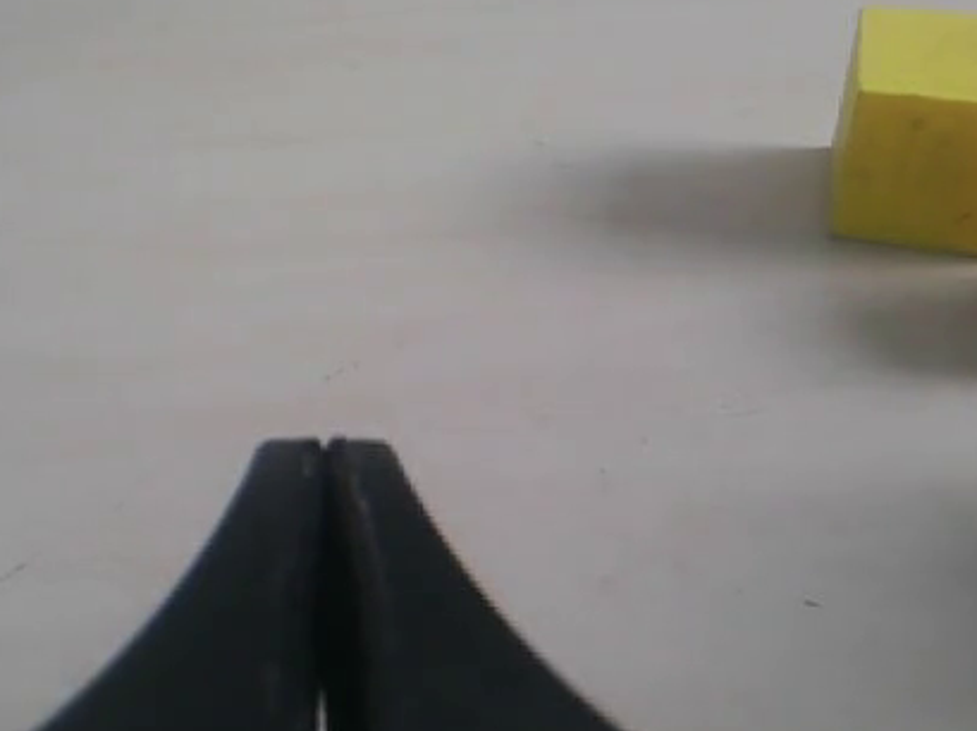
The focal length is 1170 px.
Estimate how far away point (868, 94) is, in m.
0.38
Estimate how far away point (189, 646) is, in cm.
7.9
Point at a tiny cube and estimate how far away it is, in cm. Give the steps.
Pixel: (956, 99)
Edges: (934, 250), (967, 16)
Size in pixels = √((967 - 934)² + (250 - 16)²) = 236 px
Actual size ≈ 8.0 cm
Depth = focal length · actual size / size in pixels = 1170 · 8.0 / 236 = 39.7 cm
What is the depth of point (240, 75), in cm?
54.3
